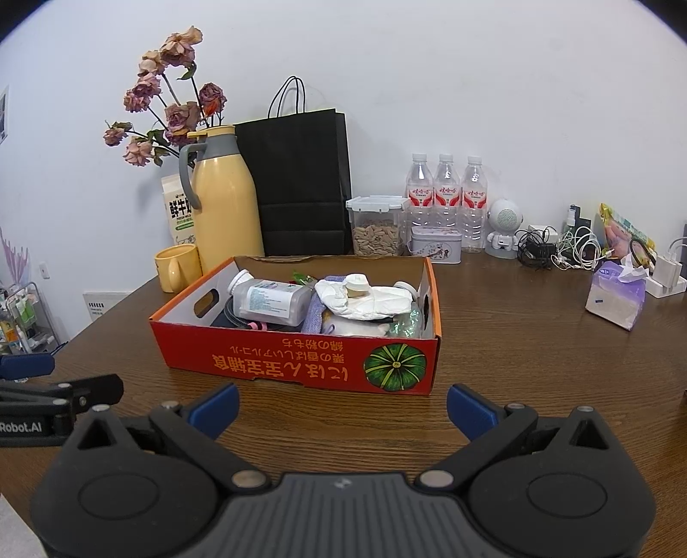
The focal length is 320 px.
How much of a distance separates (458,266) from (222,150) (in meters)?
0.523

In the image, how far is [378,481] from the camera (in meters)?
0.055

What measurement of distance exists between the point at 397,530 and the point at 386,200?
66.0 centimetres

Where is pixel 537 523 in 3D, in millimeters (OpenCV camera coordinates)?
(33, 37, 38)

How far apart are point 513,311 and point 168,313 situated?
492 mm

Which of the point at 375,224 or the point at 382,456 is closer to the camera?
the point at 382,456

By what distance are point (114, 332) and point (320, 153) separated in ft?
1.719

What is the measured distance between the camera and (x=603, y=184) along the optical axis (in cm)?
57.1

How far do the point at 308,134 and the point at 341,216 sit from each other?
0.620 feet

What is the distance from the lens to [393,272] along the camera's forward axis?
1.586ft

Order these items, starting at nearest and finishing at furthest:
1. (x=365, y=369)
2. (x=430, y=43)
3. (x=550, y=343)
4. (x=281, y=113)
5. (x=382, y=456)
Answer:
(x=382, y=456)
(x=365, y=369)
(x=550, y=343)
(x=430, y=43)
(x=281, y=113)

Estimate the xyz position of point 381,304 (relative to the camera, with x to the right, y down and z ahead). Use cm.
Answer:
(4.0, -0.6, 34.5)

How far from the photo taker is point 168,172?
30.60 inches

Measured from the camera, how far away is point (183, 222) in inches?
25.92

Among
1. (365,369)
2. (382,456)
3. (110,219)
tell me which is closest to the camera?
(382,456)

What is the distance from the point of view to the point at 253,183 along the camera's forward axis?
58.5 centimetres

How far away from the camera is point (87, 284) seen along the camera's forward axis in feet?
3.469

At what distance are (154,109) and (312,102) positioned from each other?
50.3 cm

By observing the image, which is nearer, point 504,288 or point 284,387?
point 284,387

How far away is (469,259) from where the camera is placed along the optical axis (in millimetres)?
662

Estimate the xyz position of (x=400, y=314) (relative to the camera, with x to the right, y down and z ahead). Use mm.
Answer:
(60, 5, 341)

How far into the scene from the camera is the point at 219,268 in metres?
0.481

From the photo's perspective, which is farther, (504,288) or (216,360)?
(504,288)
